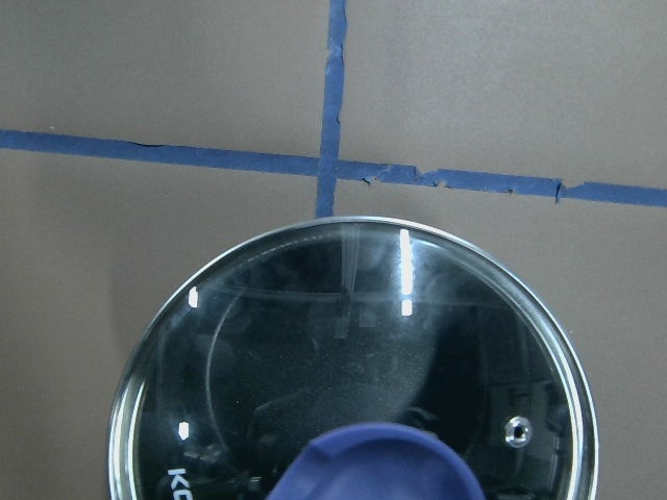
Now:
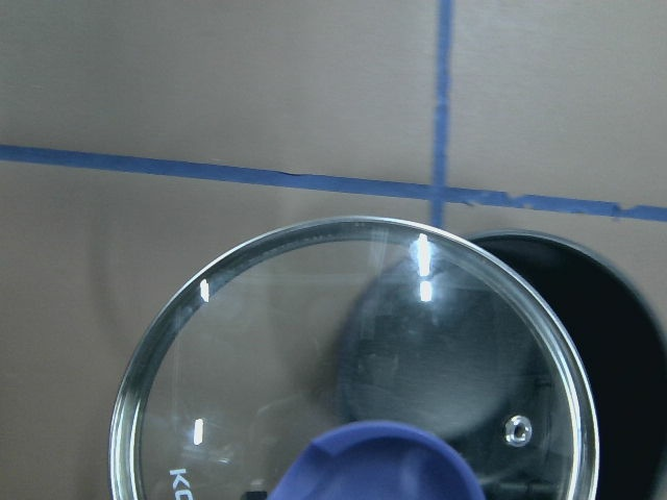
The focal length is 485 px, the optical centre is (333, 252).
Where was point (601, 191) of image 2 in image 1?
[539, 164]
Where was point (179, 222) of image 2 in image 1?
[11, 204]
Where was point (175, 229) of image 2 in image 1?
[6, 213]
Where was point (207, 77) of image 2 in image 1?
[41, 26]
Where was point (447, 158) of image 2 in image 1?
[341, 124]
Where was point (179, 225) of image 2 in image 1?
[11, 208]
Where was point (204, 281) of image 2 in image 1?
moved
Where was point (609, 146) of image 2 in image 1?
[550, 107]
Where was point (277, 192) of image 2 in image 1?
[128, 167]
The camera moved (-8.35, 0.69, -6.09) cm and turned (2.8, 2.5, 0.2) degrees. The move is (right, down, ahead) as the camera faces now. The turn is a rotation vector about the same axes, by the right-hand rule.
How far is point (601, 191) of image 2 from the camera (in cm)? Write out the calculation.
Match in image 1: (539, 164)
Lens distortion: small
Corrected for the turn = (539, 164) rotated by (-2.8, -2.5, -0.2) degrees = (513, 189)
Parallax in x = 513 - 601 = -88 px
Pixels from centre = 513 - 333 = 180 px
Depth = (focal length · move right - pixels from centre · move ahead) / parallax = (485 · (-8.35) - 180 · (-6.09)) / (-88) = (-4049.75 - (-1096.2)) / (-88) = -2953.55 / (-88) = 33.6 cm
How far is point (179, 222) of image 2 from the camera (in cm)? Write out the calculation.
Match in image 1: (11, 204)
Lens distortion: small
Corrected for the turn = (11, 204) rotated by (-2.8, -2.5, -0.2) degrees = (-19, 228)
Parallax in x = -19 - 179 = -198 px
Pixels from centre = -19 - 333 = -352 px
Depth = (focal length · move right - pixels from centre · move ahead) / parallax = (485 · (-8.35) - (-352) · (-6.09)) / (-198) = (-4049.75 - 2143.68) / (-198) = -6193.43 / (-198) = 31.3 cm
